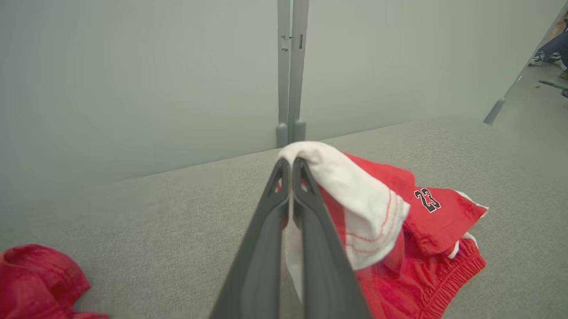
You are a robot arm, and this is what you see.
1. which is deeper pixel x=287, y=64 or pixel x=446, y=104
Pixel x=446, y=104.
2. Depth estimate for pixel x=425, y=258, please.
9.7 inches.
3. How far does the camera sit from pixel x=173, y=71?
20.1 inches.
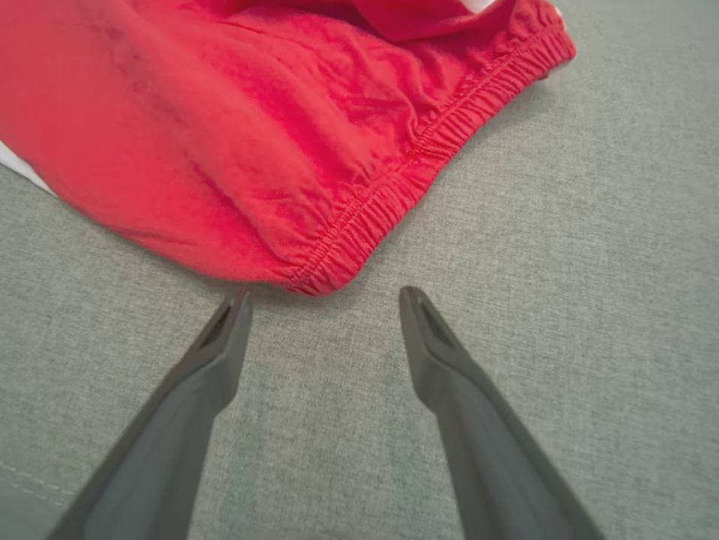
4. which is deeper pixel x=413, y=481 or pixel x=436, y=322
Pixel x=413, y=481.
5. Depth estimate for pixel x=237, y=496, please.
4.8 inches.
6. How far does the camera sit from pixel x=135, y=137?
5.8 inches.
